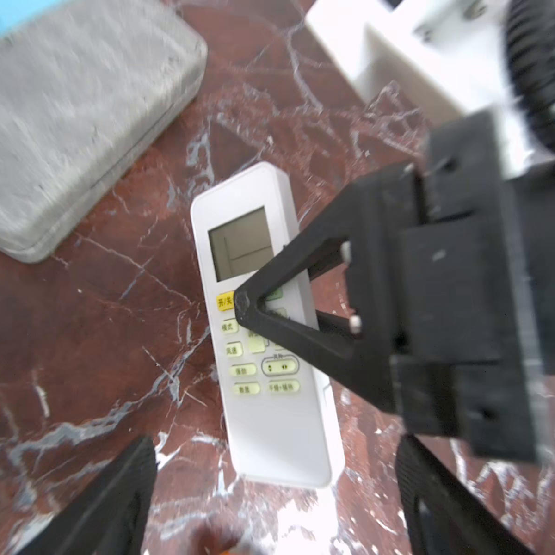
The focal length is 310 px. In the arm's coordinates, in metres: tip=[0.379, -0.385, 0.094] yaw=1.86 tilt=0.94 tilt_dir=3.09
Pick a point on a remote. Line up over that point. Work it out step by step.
Remote: at (267, 433)
Where the gripper would land: (207, 440)
Error right in the image ~ 0.018 m
Error up in the image ~ 0.004 m
Image right, in the arm's axes = (cos(yaw), sin(yaw)) = (cos(1.86), sin(1.86)) = (-0.285, 0.958)
Image up, in the arm's axes = (-sin(yaw), cos(yaw)) = (-0.958, -0.285)
Move = error right * image right + error up * image up = 0.018 * (-0.285, 0.958) + 0.004 * (-0.958, -0.285) = (-0.009, 0.016) m
Target = tip + move = (0.379, -0.385) + (-0.009, 0.016) = (0.370, -0.369) m
Length of the move = sqrt((-0.009)**2 + 0.016**2) = 0.018 m
Lined up before the move (within 0.02 m)? 0.018 < 0.02, so yes
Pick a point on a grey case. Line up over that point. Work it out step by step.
Grey case: at (27, 134)
Where the gripper would land: (207, 440)
Error right in the image ~ -0.100 m
Error up in the image ~ 0.116 m
Image right, in the arm's axes = (cos(yaw), sin(yaw)) = (cos(1.86), sin(1.86)) = (-0.285, 0.958)
Image up, in the arm's axes = (-sin(yaw), cos(yaw)) = (-0.958, -0.285)
Move = error right * image right + error up * image up = -0.100 * (-0.285, 0.958) + 0.116 * (-0.958, -0.285) = (-0.083, -0.129) m
Target = tip + move = (0.379, -0.385) + (-0.083, -0.129) = (0.296, -0.514) m
Length of the move = sqrt((-0.083)**2 + (-0.129)**2) = 0.153 m
Lined up before the move (within 0.02 m)? 0.153 >= 0.02, so no
